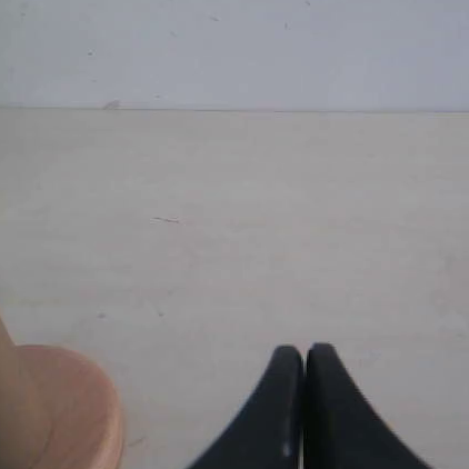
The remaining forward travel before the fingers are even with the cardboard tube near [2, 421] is 10.3 centimetres.
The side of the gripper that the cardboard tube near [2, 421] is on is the left.
